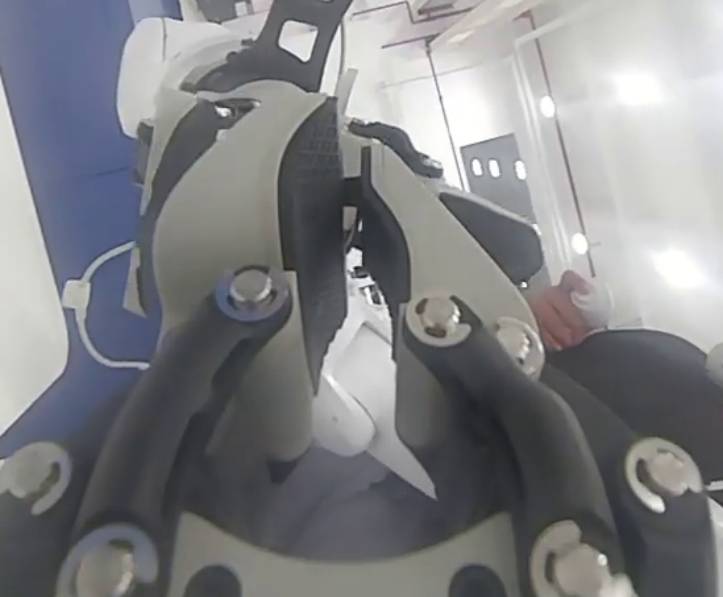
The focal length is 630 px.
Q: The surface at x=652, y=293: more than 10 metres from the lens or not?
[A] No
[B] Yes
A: [A]
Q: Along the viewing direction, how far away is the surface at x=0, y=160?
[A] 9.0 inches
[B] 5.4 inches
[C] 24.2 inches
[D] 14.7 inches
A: [C]
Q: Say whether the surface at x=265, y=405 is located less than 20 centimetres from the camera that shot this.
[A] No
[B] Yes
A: [B]
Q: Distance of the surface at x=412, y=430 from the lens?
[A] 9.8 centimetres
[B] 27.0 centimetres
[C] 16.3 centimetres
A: [A]
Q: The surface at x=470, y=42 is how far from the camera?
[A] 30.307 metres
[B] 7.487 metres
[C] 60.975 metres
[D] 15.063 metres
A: [B]
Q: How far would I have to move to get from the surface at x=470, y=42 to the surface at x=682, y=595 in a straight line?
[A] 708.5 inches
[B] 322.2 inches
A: [B]
